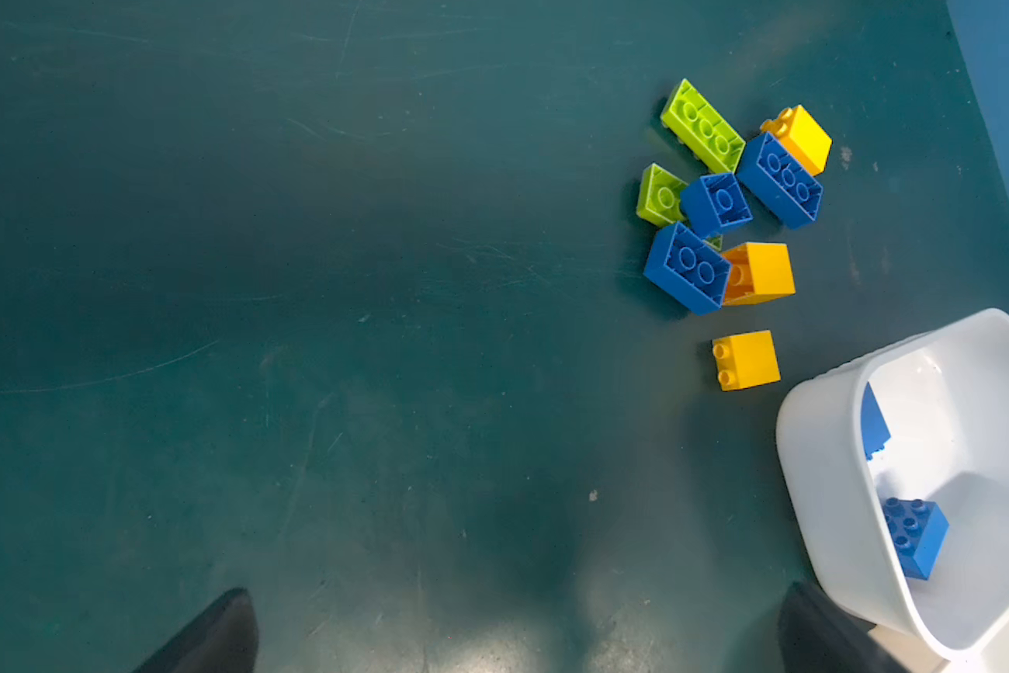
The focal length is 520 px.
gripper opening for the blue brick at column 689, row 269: 5 centimetres
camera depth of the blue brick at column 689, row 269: 32 centimetres
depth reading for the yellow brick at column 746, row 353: 33 centimetres
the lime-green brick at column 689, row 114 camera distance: 35 centimetres
